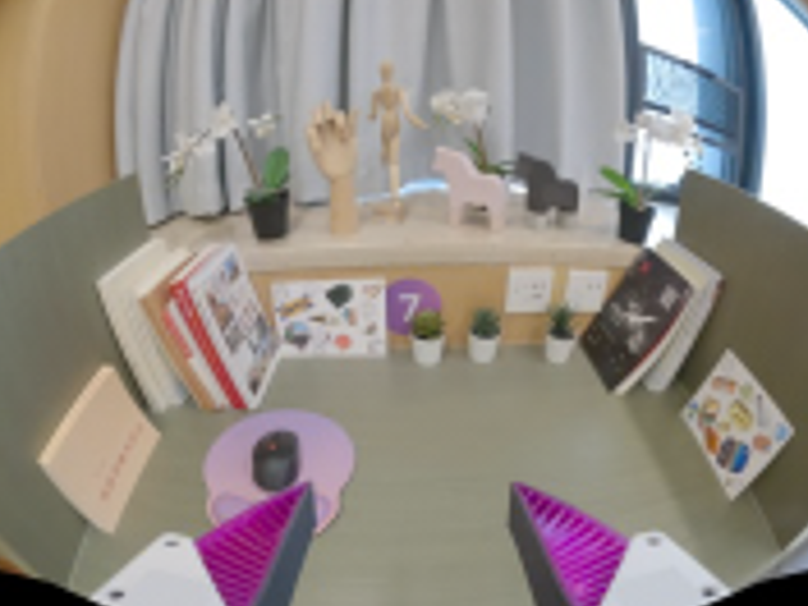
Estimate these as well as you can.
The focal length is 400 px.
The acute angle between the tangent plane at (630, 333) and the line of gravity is 26°.
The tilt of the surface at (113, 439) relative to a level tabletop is 78°.
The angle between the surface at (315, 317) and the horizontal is 81°.
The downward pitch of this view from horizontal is 28°.
